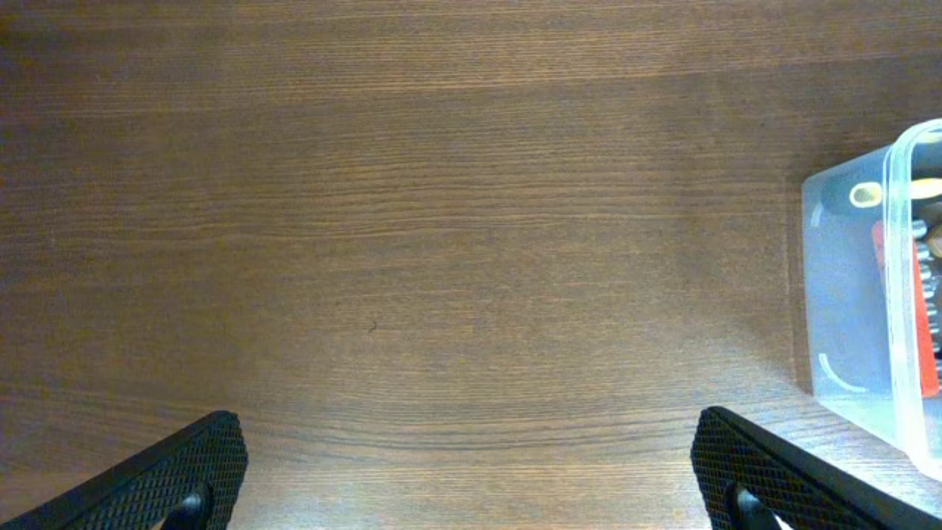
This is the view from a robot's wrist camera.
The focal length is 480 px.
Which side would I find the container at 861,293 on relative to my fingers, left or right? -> Right.
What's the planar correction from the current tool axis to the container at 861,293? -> Right: 24.5 centimeters, then down: 7.4 centimeters.
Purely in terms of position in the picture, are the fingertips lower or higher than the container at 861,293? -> Lower.
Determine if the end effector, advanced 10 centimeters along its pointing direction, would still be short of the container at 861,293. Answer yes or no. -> Yes
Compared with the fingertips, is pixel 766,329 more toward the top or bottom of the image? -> Top.
